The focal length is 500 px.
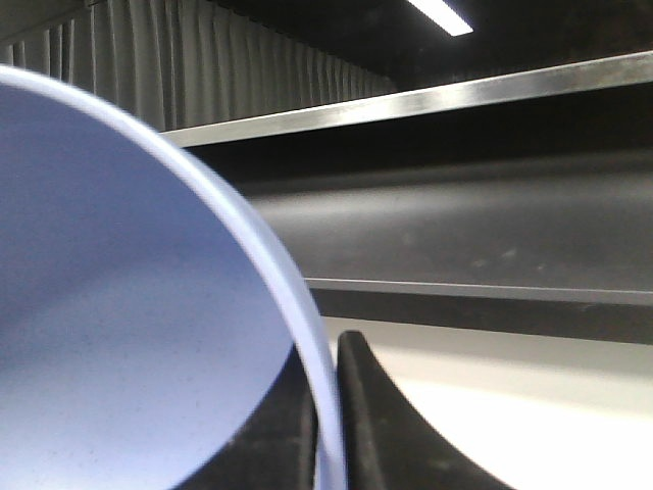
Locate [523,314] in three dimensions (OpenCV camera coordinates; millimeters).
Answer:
(106, 44, 274)

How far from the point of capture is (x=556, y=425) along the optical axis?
0.319 meters

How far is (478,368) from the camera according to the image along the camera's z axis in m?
0.347

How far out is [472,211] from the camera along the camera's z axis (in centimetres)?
32.3

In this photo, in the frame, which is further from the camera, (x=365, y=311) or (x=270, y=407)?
(x=365, y=311)

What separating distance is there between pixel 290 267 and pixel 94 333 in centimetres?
8.5

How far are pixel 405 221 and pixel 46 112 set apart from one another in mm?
261

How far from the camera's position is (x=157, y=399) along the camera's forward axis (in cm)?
15.0

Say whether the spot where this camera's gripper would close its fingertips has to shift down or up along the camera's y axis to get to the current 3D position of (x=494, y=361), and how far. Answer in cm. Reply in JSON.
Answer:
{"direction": "down", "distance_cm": 5.5}

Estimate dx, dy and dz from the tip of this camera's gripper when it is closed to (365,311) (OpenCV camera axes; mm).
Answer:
(22, 18, 203)

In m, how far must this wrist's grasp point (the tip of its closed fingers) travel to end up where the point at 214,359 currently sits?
0.044

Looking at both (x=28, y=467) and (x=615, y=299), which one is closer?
(x=28, y=467)

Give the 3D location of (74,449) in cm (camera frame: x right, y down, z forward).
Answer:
(-7.7, 6.5, 15.2)

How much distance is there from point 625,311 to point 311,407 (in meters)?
0.224

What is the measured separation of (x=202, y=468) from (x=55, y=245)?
10.6cm

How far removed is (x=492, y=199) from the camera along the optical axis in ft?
1.043

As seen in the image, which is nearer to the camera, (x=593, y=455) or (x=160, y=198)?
(x=160, y=198)

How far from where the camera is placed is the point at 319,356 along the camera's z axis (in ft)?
0.293

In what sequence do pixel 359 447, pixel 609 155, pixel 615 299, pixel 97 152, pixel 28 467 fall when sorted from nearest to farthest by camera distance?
pixel 359 447, pixel 97 152, pixel 28 467, pixel 615 299, pixel 609 155

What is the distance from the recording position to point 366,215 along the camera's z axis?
1.186 feet

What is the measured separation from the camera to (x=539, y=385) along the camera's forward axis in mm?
326

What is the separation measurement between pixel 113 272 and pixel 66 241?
1.6 cm

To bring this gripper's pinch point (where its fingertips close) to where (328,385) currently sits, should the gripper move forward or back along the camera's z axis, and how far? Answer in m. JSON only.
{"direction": "back", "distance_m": 0.031}

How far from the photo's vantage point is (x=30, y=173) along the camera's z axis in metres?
0.131

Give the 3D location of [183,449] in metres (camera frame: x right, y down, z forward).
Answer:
(-0.044, 0.064, 0.149)

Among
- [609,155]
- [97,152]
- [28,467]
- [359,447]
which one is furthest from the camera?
[609,155]

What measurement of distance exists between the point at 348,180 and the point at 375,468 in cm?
31.4
